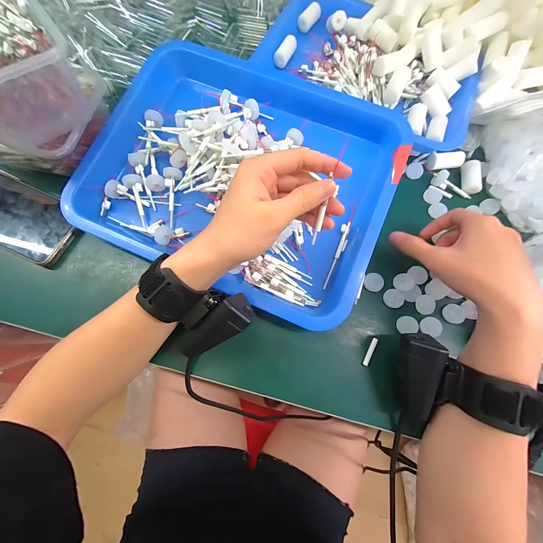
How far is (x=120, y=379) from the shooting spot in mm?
209

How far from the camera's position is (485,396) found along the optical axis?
178 mm

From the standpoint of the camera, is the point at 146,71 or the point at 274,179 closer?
the point at 274,179

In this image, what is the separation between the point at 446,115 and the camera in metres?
0.30

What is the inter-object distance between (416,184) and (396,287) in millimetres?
153

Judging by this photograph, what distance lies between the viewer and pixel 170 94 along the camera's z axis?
0.31 metres

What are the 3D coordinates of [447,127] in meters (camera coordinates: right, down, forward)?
(0.224, -0.183, 0.299)

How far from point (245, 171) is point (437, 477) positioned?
295 mm

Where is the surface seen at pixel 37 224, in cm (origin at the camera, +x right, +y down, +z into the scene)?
(-26.3, -5.2, 26.5)

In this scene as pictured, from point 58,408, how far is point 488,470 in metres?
0.33

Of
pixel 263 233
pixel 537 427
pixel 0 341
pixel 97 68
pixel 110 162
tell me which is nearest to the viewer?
pixel 263 233

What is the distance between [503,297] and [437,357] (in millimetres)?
66

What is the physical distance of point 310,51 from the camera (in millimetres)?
338

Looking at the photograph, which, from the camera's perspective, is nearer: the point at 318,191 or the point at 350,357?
the point at 318,191

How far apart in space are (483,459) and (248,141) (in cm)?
36.1

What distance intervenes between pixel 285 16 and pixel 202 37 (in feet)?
0.43

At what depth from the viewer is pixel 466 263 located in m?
0.20

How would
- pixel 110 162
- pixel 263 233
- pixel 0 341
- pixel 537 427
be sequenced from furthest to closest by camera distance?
1. pixel 0 341
2. pixel 110 162
3. pixel 537 427
4. pixel 263 233

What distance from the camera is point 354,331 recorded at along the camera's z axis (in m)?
0.26

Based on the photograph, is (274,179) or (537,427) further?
(537,427)

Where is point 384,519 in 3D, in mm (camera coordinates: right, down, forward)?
(175, 385, 365)

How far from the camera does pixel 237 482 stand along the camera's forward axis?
374mm

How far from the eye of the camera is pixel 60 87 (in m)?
0.23
